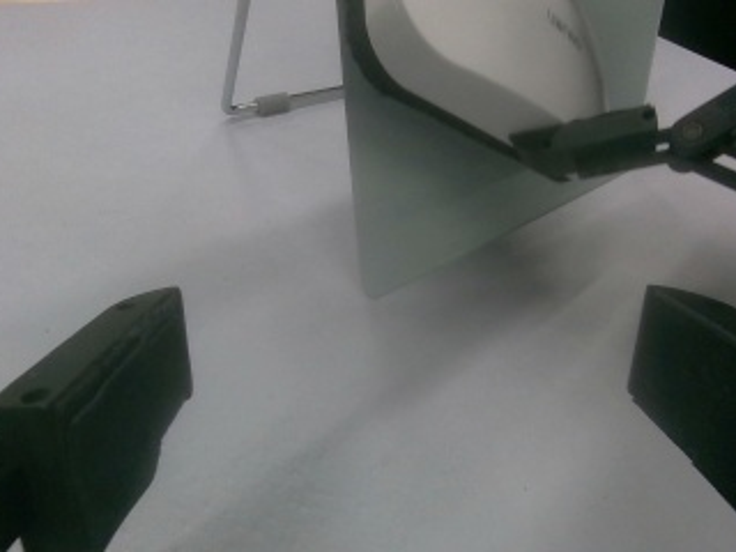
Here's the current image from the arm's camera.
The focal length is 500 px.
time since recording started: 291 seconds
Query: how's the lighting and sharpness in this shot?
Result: dim and a bit blurry
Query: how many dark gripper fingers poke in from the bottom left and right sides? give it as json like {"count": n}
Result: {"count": 2}
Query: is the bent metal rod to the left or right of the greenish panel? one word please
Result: left
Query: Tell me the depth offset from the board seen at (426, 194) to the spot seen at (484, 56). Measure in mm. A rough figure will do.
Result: roughly -54 millimetres
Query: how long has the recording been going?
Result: it's been going for 291 seconds.
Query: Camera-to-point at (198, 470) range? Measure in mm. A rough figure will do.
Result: roughly 142 millimetres
